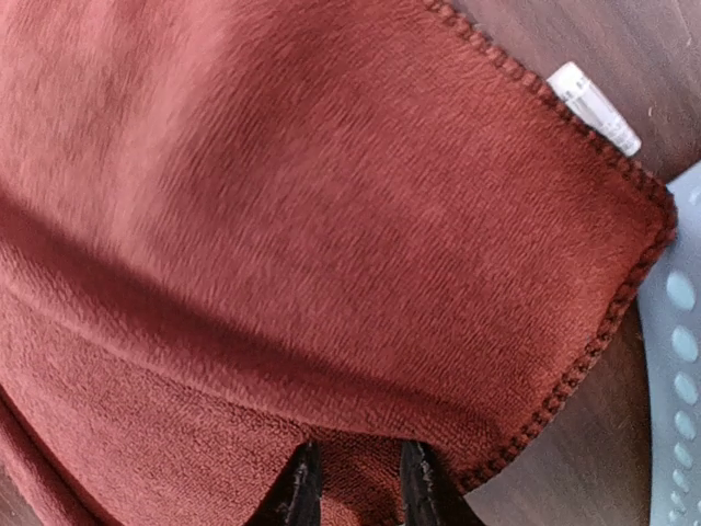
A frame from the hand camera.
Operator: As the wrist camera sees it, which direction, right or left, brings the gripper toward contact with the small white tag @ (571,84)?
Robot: right
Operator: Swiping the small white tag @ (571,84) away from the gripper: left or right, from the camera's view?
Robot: right
